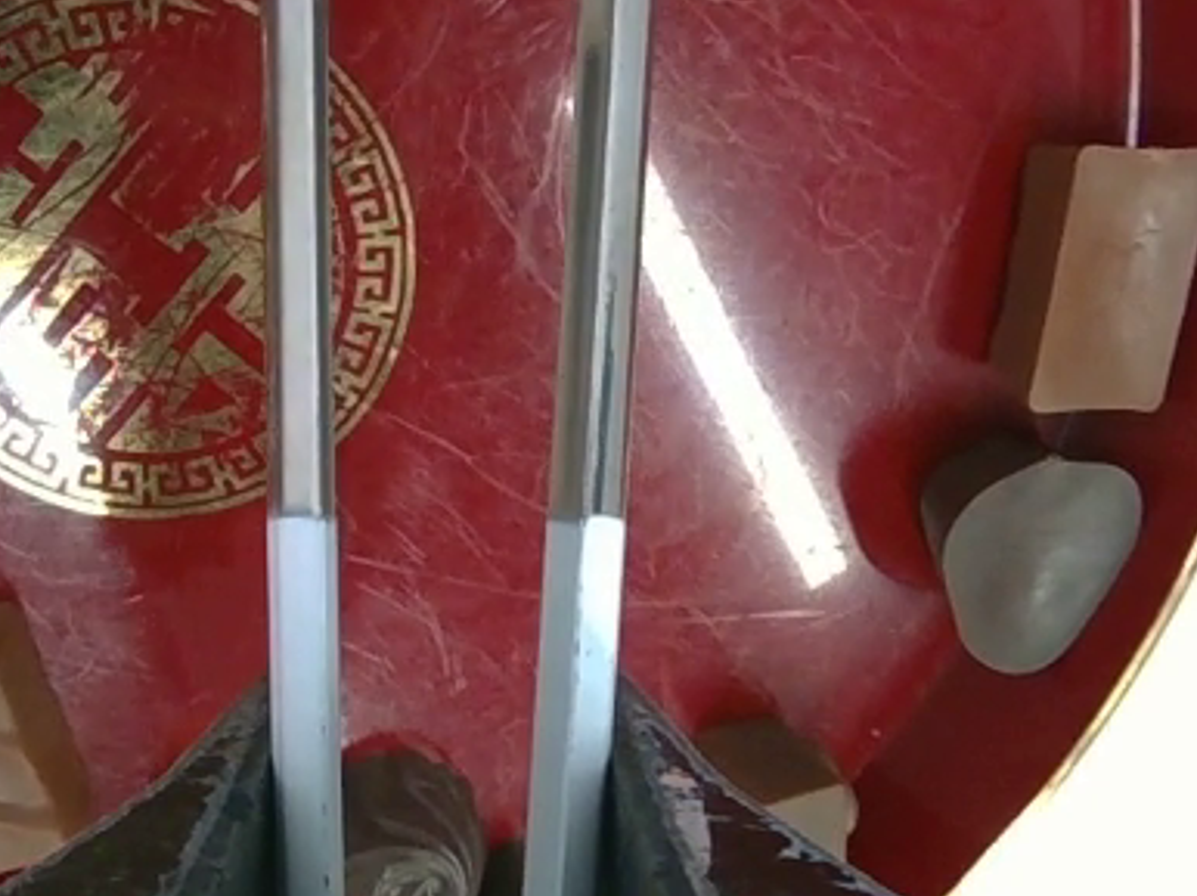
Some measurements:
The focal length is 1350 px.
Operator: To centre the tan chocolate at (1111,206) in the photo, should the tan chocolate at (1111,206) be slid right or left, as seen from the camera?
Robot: left
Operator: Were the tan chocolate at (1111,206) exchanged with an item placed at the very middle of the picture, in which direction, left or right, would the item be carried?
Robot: right
